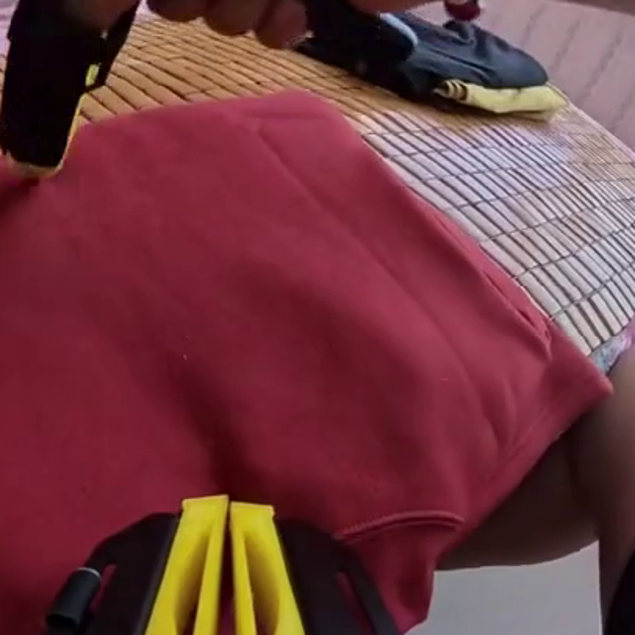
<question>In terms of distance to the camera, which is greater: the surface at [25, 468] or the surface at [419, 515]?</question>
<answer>For the surface at [25, 468] versus the surface at [419, 515], the deeper object is the surface at [419, 515].</answer>
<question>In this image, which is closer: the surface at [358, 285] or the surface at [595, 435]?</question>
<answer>For the surface at [358, 285] versus the surface at [595, 435], closer to the camera is the surface at [358, 285].</answer>
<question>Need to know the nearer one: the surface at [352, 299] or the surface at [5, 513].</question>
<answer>Between the surface at [352, 299] and the surface at [5, 513], the one closer to the camera is the surface at [5, 513].</answer>
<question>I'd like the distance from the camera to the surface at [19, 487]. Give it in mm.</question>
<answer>Looking through the camera, the surface at [19, 487] is about 136 mm away.</answer>
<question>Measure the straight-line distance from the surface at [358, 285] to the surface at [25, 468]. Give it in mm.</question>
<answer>The straight-line distance between the surface at [358, 285] and the surface at [25, 468] is 183 mm.</answer>
